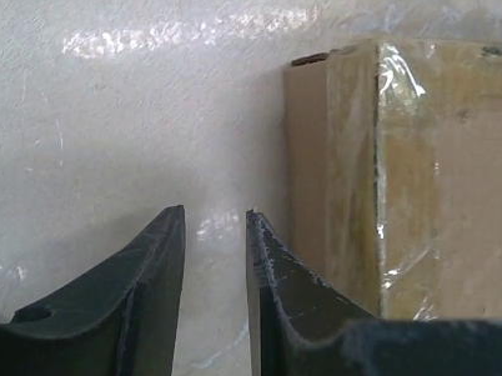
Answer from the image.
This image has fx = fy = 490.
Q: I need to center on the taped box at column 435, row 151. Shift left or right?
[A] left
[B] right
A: [B]
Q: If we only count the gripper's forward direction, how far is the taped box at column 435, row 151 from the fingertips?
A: 1.0 centimetres.
